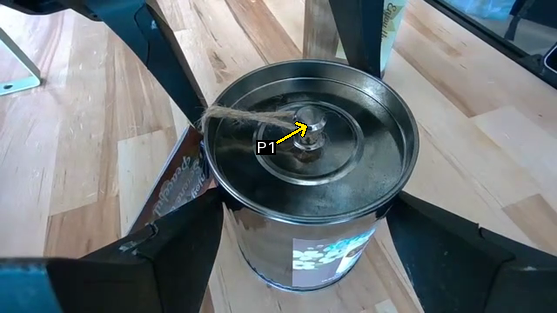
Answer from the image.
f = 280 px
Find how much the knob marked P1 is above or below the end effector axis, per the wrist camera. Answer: up by 33 millimetres
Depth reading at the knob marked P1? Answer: 97 millimetres
